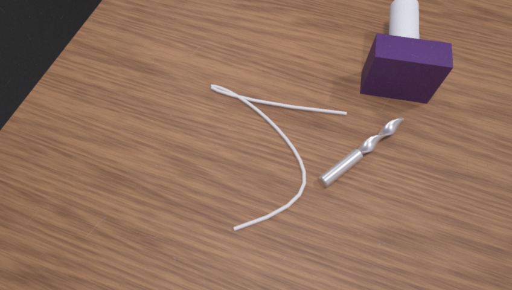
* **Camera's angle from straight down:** 27 degrees
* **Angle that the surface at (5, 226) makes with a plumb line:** 90 degrees
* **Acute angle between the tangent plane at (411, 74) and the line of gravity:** 0 degrees
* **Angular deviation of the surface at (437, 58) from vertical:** 90 degrees
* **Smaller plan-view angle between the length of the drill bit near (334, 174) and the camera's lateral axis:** 38 degrees
